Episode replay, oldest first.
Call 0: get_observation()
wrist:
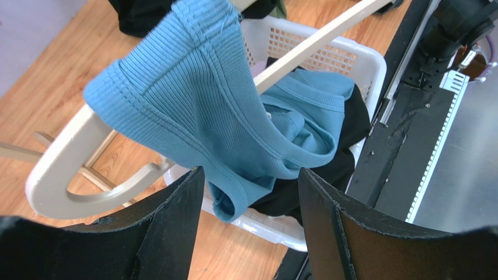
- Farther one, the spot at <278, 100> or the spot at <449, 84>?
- It would be the spot at <449, 84>.
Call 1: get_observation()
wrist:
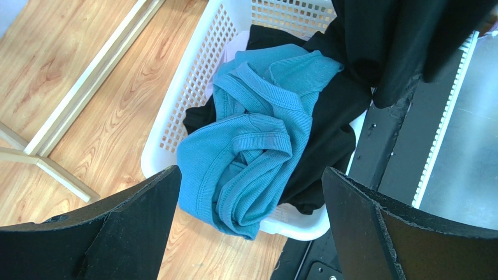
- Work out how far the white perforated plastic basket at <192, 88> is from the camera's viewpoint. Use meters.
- I'd say 0.391 m.
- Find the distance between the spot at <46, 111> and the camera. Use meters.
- I'd estimate 0.488 m.
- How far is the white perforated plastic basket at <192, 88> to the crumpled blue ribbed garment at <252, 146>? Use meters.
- Around 0.161 m, point to point.
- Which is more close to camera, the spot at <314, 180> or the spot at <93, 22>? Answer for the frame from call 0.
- The nearer one is the spot at <314, 180>.
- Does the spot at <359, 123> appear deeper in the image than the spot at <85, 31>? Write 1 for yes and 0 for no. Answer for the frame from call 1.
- 0
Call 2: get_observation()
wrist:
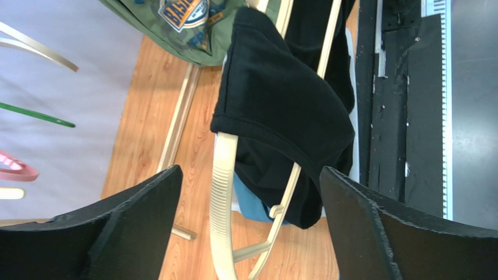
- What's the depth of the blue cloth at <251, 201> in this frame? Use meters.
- The blue cloth at <251, 201> sits about 0.423 m away.
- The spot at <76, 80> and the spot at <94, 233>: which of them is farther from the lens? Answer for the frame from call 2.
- The more distant is the spot at <76, 80>.
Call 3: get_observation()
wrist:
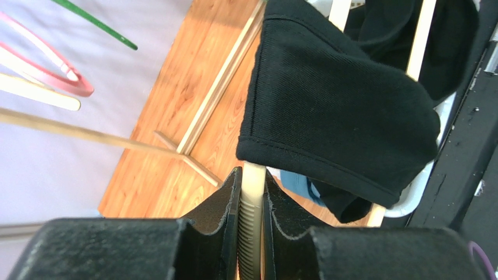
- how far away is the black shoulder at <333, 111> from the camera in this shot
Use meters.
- The black shoulder at <333, 111> sits about 0.113 m away.
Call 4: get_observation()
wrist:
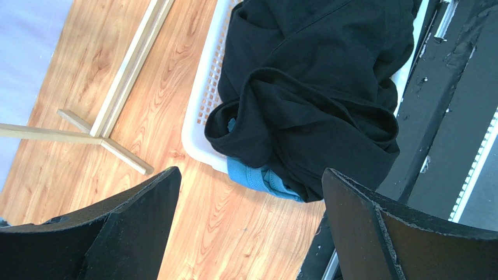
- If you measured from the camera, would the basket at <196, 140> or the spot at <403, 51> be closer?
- The spot at <403, 51> is closer.
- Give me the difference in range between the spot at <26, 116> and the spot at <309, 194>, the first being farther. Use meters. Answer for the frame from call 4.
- The spot at <26, 116> sits 0.317 m further back.
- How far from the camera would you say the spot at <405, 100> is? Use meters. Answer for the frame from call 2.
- The depth is 0.481 m.
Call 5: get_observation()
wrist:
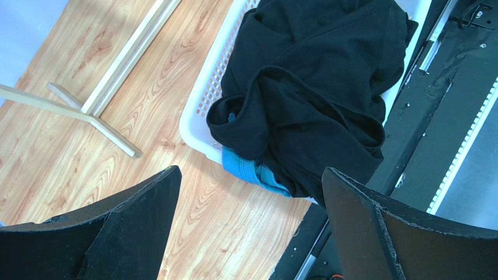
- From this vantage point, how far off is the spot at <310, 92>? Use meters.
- Looks like 0.278 m.
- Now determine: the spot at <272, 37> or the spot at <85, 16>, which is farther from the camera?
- The spot at <85, 16>, it's more distant.
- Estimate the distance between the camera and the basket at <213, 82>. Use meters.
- Depth: 0.400 m.
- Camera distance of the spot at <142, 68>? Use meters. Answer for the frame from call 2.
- 0.842 m or so.
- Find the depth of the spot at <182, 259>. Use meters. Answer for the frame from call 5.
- 0.450 m, roughly.
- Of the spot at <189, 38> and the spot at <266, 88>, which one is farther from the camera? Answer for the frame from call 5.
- The farther one is the spot at <189, 38>.
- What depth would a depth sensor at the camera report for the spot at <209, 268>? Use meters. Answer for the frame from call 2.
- 0.568 m or so.
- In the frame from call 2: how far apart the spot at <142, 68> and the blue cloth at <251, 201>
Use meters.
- About 0.656 m.
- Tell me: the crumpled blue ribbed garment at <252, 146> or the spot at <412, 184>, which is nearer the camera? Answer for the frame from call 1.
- Should be the crumpled blue ribbed garment at <252, 146>.
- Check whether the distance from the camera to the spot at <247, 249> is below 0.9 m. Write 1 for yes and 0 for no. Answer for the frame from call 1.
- 1
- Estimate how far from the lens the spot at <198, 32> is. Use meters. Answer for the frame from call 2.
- Maybe 0.591 m.
